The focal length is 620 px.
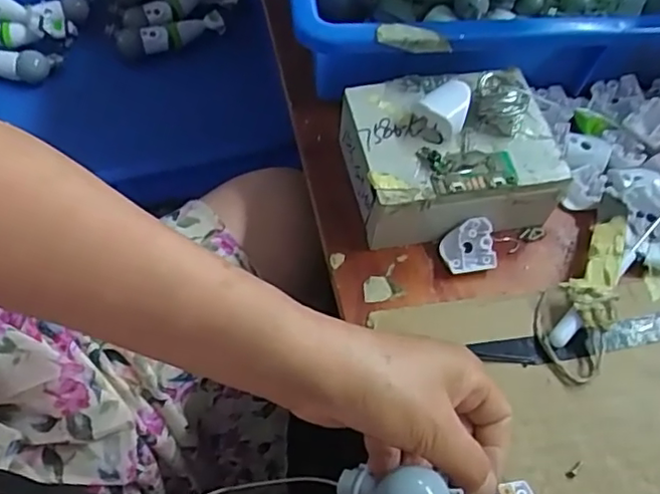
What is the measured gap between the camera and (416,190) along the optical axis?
35.8 cm

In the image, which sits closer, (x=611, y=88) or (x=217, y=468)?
(x=611, y=88)

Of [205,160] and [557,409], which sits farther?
[205,160]

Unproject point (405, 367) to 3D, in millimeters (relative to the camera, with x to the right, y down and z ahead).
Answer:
(33, 54, 275)

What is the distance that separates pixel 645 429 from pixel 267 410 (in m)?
0.297

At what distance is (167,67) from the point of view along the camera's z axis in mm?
771

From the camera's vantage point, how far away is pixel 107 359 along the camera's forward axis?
1.320 feet

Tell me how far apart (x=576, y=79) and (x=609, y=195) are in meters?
0.096

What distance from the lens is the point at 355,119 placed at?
0.385 m

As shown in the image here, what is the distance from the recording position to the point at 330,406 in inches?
10.65

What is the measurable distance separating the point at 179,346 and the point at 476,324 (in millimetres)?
178

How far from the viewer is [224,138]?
75.8 cm

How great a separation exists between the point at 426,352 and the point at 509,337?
9.5cm

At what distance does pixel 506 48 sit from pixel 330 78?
0.380ft

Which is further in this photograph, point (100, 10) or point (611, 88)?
point (100, 10)

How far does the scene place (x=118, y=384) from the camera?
1.324 feet

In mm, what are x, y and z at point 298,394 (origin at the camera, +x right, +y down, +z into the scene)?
(-14, 65, 273)

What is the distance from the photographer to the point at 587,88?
1.525ft

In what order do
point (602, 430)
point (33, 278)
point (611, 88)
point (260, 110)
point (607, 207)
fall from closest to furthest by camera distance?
point (33, 278) < point (602, 430) < point (607, 207) < point (611, 88) < point (260, 110)

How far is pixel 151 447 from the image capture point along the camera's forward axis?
430mm

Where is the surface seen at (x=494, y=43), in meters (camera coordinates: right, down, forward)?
(0.105, -0.130, 0.398)

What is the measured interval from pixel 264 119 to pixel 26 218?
1.650ft

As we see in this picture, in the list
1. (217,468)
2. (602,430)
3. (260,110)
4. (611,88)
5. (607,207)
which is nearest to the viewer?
(602,430)
